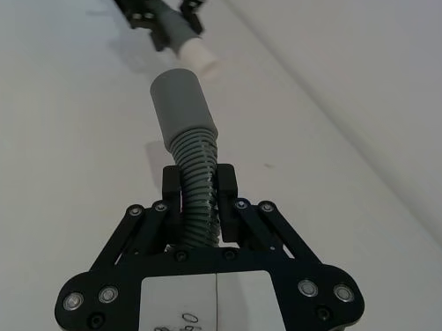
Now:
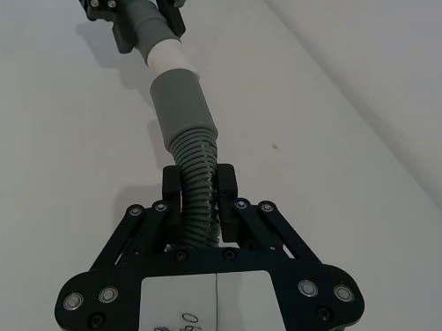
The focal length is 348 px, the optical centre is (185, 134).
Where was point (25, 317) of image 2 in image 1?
[50, 300]
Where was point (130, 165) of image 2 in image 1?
[139, 175]
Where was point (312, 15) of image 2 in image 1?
[300, 49]
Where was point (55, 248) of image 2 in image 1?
[75, 244]
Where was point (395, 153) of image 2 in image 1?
[379, 173]
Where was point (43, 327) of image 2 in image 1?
hidden
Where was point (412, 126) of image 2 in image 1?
[392, 148]
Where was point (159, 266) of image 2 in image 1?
on the gripper
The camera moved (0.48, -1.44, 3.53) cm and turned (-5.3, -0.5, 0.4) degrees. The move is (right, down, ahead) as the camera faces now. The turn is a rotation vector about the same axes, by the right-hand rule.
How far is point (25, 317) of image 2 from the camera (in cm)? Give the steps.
In image 1: (50, 300)
Lens distortion: small
Corrected for the turn = (50, 300) rotated by (5.3, 0.5, -0.4) degrees = (60, 262)
Disparity in y = 262 − 317 = -55 px
Pixels from centre = 262 − 134 = 128 px
Depth = (focal length × move down − pixels from centre × move ahead) ÷ disparity = (348 × (-1.44) − 128 × 3.53) ÷ (-55) = (-501.12 − 451.84) ÷ (-55) = -952.96 ÷ (-55) = 17.3 cm
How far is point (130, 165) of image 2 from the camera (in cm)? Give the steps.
In image 1: (139, 175)
Lens distortion: small
Corrected for the turn = (139, 175) rotated by (5.3, 0.5, -0.4) degrees = (143, 143)
Disparity in y = 143 − 165 = -22 px
Pixels from centre = 143 − 134 = 9 px
Depth = (focal length × move down − pixels from centre × move ahead) ÷ disparity = (348 × (-1.44) − 9 × 3.53) ÷ (-22) = (-501.12 − 31.77) ÷ (-22) = -532.89 ÷ (-22) = 24.2 cm
